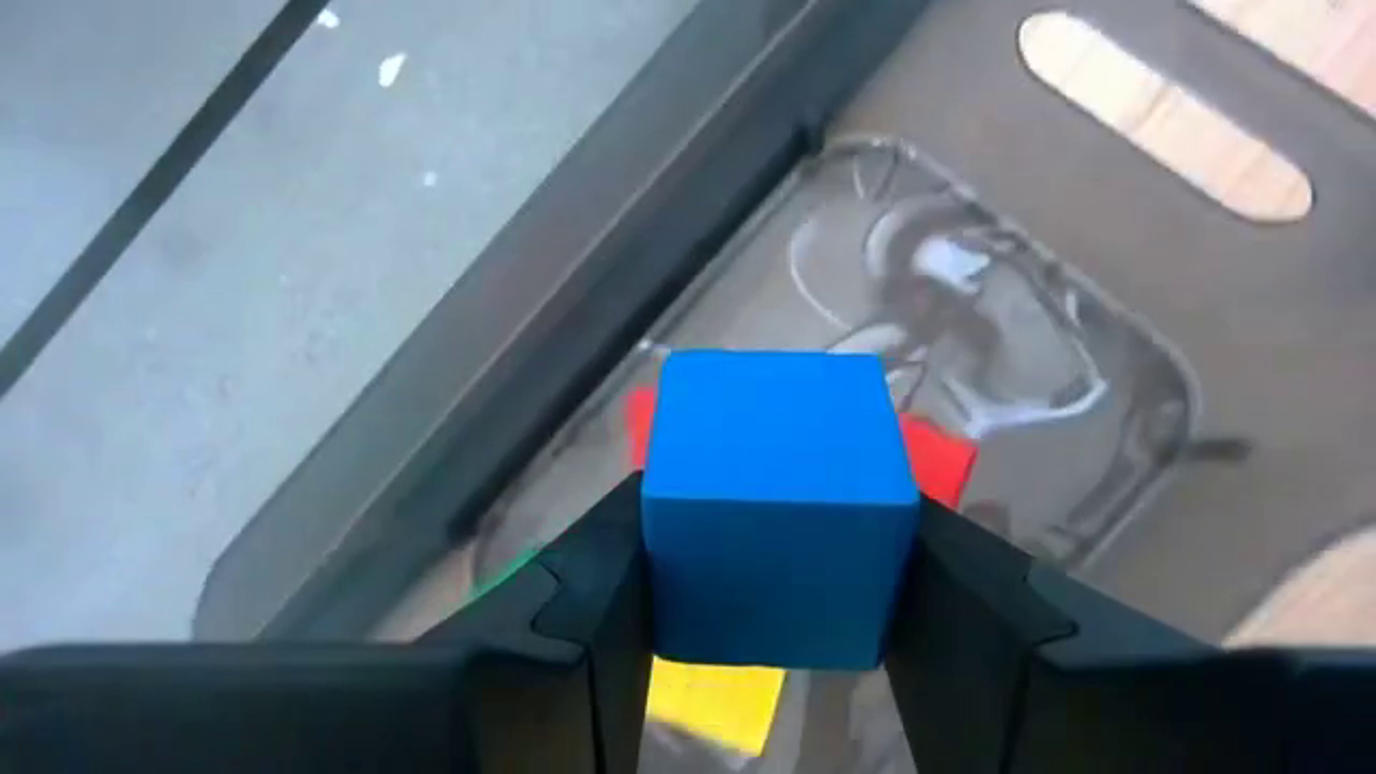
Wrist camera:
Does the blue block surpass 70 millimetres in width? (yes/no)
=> no
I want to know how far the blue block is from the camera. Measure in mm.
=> 77 millimetres
